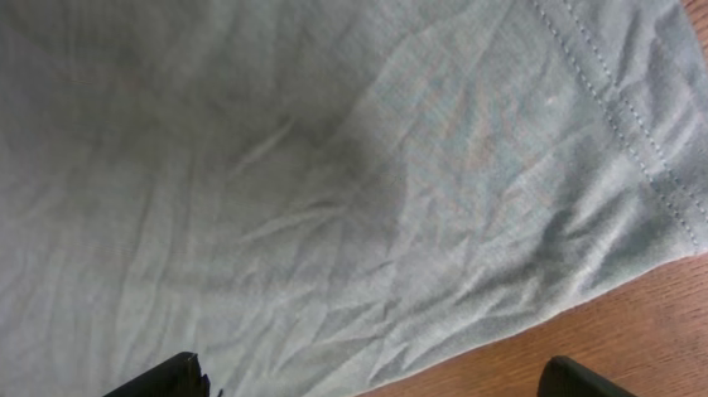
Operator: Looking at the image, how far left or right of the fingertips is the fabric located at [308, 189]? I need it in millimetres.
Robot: left 24
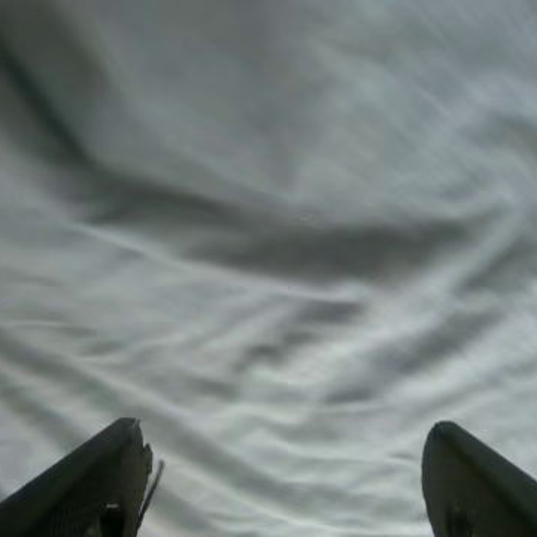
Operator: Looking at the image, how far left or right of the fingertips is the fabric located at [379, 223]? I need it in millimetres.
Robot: right 29
